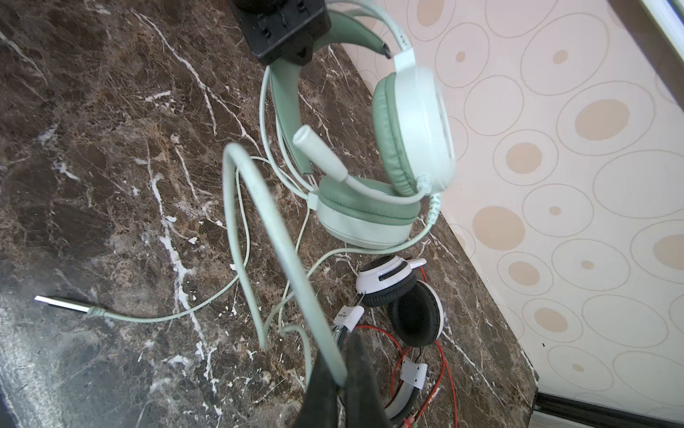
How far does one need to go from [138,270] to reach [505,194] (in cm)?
64.7

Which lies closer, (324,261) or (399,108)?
(399,108)

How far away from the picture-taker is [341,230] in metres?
0.217

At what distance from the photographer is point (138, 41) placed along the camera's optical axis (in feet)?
1.251

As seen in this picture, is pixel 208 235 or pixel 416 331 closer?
pixel 208 235

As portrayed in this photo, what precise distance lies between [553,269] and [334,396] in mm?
626

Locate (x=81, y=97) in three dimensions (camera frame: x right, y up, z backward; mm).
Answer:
(-348, 141, -320)

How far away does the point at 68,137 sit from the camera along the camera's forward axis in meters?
0.300

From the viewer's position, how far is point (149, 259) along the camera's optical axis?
301 millimetres

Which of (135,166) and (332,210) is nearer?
(332,210)

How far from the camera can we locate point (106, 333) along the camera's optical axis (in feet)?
0.860

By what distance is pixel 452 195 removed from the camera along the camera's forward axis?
597 millimetres

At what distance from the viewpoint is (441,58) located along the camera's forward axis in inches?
19.82

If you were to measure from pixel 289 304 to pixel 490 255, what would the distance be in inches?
19.49

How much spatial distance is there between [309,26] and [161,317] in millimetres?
334

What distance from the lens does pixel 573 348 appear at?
52.7 cm

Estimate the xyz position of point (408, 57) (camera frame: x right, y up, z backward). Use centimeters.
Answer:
(5.1, 11.0, -18.4)

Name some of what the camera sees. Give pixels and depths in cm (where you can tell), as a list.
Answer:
- white headset (388, 281): 35.6 cm
- mic boom (321, 156)
